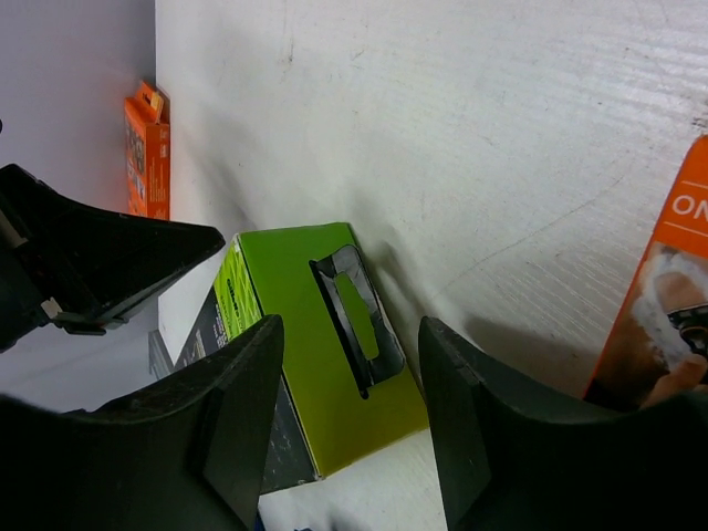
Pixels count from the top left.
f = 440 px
From where this photo was taken, how far away is point (x=104, y=365), in metres? Tell me briefly. Answer: Point (x=104, y=365) sits about 0.657 m away.
Let me know the depth of point (x=334, y=478). Give it in metres. Tell me briefly. Answer: The depth is 0.248 m.
Say which is more distant from the camera: point (x=600, y=424) or point (x=599, y=211). Tell me briefly. Answer: Point (x=599, y=211) is the farther one.
Point (x=334, y=478) and point (x=104, y=365): distance, in metres? Tell me briefly. Answer: My estimate is 0.550 m.
Range to point (x=690, y=134), in metres? Tell me briefly. Answer: Depth: 0.093 m.
distance camera point (x=103, y=87)
Give it in metres. Tell me briefly. Answer: The camera is 0.467 m from point (x=103, y=87).
i need the depth for point (x=674, y=314)
Give it in metres. Tell me briefly. Answer: Approximately 0.079 m.
